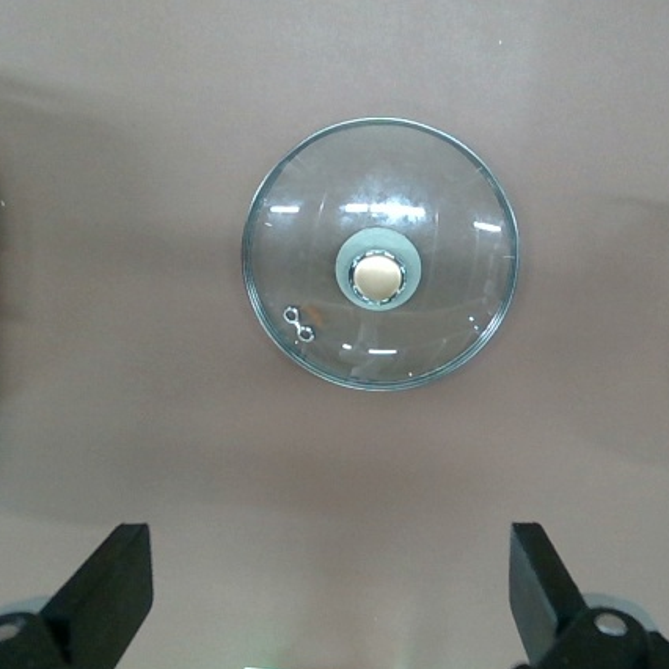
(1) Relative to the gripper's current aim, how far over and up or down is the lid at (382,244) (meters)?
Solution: 0.019 m to the right, 0.084 m up.
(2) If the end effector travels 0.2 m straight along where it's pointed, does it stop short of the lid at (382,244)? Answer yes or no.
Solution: Yes.
